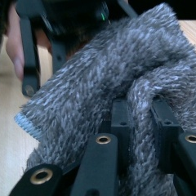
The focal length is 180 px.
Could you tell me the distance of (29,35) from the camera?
0.13 m

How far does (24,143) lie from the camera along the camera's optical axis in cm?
23.1

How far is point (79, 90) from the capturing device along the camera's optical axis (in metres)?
0.09

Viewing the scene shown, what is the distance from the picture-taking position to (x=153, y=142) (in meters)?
0.08

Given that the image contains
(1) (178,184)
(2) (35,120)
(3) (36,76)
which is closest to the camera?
(1) (178,184)

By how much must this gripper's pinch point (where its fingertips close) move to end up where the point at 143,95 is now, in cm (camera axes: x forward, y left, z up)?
(-2.3, 0.2, 0.8)

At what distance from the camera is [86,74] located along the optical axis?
8.8cm

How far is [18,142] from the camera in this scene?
232 mm

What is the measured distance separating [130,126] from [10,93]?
256 mm

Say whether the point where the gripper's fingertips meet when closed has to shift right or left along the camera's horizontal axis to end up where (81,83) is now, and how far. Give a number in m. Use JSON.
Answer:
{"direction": "left", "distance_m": 0.032}

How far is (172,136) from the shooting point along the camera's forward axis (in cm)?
7.0

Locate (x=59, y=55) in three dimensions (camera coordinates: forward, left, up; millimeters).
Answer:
(134, 27, 30)

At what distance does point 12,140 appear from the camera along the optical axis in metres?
0.23

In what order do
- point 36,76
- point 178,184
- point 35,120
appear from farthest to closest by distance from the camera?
point 36,76
point 35,120
point 178,184

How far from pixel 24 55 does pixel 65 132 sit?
70 mm

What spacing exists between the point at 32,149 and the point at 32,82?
4.92 inches

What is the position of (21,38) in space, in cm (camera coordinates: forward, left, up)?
(13.2, 5.2, 4.1)

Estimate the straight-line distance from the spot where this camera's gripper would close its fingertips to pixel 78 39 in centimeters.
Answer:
7.5

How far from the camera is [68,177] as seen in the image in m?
0.07

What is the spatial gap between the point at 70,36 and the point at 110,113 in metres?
0.08

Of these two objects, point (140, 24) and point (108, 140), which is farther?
point (140, 24)

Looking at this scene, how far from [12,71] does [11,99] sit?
0.218ft

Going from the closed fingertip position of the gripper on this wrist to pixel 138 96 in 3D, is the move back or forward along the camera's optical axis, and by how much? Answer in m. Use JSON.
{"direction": "back", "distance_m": 0.022}

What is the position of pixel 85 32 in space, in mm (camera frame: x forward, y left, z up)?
(145, 10, 53)

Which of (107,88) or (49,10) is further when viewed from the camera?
(49,10)
